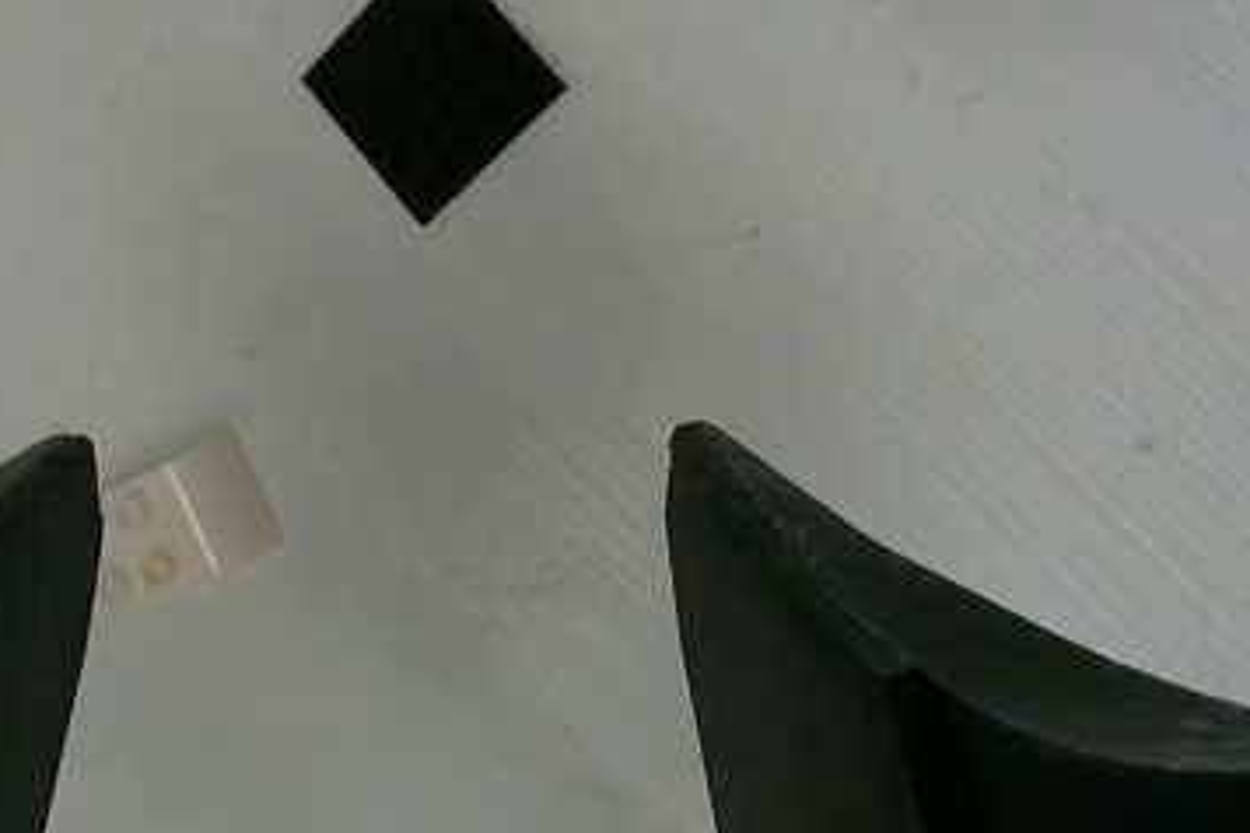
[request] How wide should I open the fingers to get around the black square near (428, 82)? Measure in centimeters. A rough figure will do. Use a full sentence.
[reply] The true width of the black square near (428, 82) is 5 centimetres.
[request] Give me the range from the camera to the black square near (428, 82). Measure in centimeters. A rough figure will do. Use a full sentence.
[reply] The camera sees the black square near (428, 82) at a depth of 32 centimetres.
